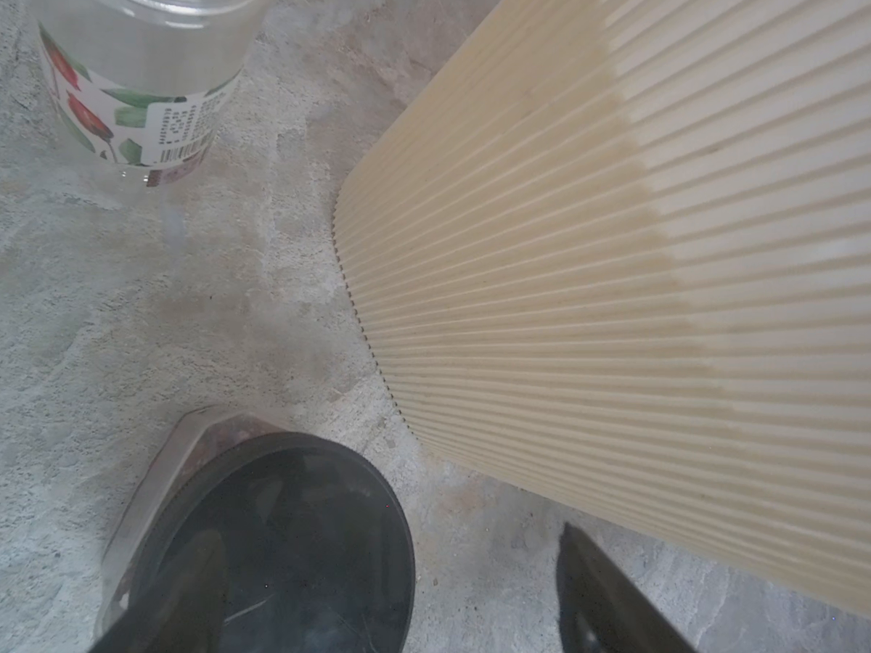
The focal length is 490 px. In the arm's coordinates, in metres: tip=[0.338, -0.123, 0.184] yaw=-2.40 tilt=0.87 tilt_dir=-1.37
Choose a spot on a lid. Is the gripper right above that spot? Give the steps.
Lid: pixel (276, 556)
Going straight down, the gripper lands at: (293, 494)
Gap right in the image ≈ -0.004 m
Gap up in the image ≈ -0.016 m
Image right, in the arm's axes = (cos(yaw), sin(yaw)) = (cos(-2.40), sin(-2.40)) = (-0.737, -0.675)
Image up, in the arm's axes = (-sin(yaw), cos(yaw)) = (0.675, -0.737)
Move = gap right · image right + gap up · image up = -0.004 · (-0.737, -0.675) + (-0.016) · (0.675, -0.737) = (-0.008, 0.014) m
Target = tip + move = (0.338, -0.123) + (-0.008, 0.014) = (0.330, -0.109) m
Distance to move = √((-0.008)² + 0.014²) = 0.016 m
Lined up (within 0.02 m)? 0.016 < 0.02, so yes
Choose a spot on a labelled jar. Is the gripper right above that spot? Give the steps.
Labelled jar: pixel (149, 13)
Going straight down, the gripper lands at: (293, 494)
Gap right in the image ≈ -0.053 m
Gap up in the image ≈ 0.110 m
Image right, in the arm's axes = (cos(yaw), sin(yaw)) = (cos(-2.40), sin(-2.40)) = (-0.737, -0.675)
Image up, in the arm's axes = (-sin(yaw), cos(yaw)) = (0.675, -0.737)
Move = gap right · image right + gap up · image up = -0.053 · (-0.737, -0.675) + 0.110 · (0.675, -0.737) = (0.113, -0.045) m
Target = tip + move = (0.338, -0.123) + (0.113, -0.045) = (0.451, -0.168) m
Distance to move = √(0.113² + (-0.045)²) = 0.122 m
Lined up (within 0.02 m)? 0.122 ≥ 0.02, so no
